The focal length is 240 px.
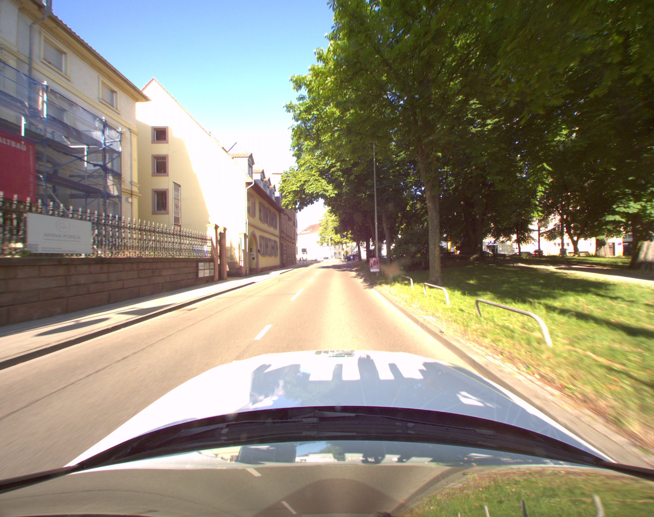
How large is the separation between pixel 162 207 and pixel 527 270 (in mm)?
27417

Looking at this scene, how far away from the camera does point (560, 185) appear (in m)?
25.9

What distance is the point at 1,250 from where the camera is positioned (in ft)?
18.4

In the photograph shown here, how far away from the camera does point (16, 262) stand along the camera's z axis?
553 centimetres

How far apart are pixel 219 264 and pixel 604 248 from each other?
148ft

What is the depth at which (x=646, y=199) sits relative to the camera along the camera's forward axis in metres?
10.0

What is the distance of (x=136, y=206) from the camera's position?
16523 mm

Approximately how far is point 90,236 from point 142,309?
2741 mm

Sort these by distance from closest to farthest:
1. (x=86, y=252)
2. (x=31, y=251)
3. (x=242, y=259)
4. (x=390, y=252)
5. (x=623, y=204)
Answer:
(x=31, y=251)
(x=86, y=252)
(x=623, y=204)
(x=390, y=252)
(x=242, y=259)

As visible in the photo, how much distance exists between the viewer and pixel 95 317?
6.23m

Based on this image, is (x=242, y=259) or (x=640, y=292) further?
(x=242, y=259)

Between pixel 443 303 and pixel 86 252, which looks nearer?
pixel 443 303

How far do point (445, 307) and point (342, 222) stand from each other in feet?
103

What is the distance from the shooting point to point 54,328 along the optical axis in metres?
5.30

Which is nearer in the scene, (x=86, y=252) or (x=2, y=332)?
(x=2, y=332)

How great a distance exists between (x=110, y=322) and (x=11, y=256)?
2.75 m

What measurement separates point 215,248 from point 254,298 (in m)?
7.29

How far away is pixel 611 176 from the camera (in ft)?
35.7

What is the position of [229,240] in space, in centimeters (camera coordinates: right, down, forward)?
(-850, -135, 2030)

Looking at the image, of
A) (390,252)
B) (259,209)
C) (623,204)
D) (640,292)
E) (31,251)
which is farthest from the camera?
(259,209)

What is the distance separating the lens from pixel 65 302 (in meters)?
6.62

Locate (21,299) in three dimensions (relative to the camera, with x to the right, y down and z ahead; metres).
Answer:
(-7.22, 0.98, 5.70)

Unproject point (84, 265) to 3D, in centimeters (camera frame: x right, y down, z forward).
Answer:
(-721, 24, 715)
